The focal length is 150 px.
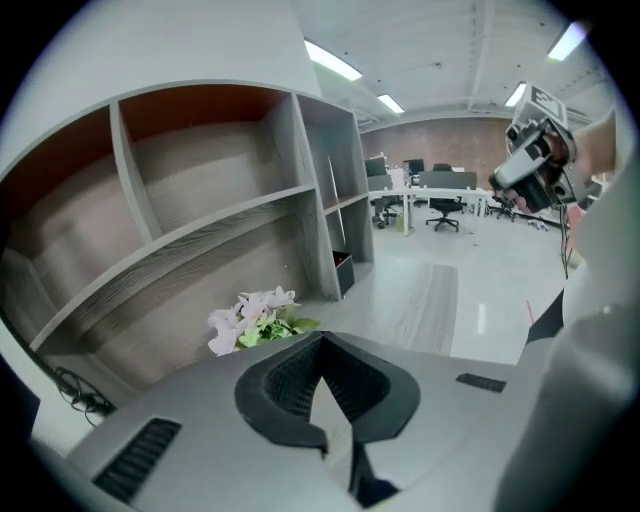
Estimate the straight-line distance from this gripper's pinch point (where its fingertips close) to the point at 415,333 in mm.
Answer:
324

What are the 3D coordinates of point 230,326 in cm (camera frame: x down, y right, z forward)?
(11.3, -14.6, 21.4)

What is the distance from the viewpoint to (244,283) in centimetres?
36.6

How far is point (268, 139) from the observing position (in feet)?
1.060

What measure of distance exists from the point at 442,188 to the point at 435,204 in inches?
21.07

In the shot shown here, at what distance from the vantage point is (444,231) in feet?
7.131

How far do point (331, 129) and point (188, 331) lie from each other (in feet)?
2.430

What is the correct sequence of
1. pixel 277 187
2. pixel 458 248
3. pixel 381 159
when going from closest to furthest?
pixel 277 187, pixel 458 248, pixel 381 159

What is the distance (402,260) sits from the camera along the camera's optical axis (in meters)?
0.580

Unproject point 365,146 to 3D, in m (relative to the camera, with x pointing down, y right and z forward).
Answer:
(-3.742, 1.544, 4.300)

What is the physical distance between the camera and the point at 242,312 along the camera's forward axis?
237mm

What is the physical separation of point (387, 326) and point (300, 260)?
1.067 feet

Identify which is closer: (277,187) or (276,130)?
(276,130)

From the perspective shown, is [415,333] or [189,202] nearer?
[189,202]

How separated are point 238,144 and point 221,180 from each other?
0.333 feet

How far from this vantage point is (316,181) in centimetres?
31.0

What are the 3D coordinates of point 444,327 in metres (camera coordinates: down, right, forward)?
(0.174, 0.309, 0.291)

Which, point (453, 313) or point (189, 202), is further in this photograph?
point (453, 313)

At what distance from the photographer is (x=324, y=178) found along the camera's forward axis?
51.3cm

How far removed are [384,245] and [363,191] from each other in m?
1.921

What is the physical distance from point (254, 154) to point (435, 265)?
702mm

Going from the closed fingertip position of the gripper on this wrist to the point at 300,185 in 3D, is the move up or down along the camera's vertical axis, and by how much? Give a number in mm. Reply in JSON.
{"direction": "up", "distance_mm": 225}

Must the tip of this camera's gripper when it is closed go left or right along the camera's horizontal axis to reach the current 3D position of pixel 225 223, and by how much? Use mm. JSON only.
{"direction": "left", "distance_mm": 212}

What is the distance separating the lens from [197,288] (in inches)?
11.06

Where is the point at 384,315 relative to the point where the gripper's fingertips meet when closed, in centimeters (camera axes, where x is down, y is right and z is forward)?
(10.5, 16.9, 26.8)

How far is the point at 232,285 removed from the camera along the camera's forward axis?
0.343 m

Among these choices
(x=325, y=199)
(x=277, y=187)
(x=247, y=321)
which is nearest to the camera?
(x=247, y=321)
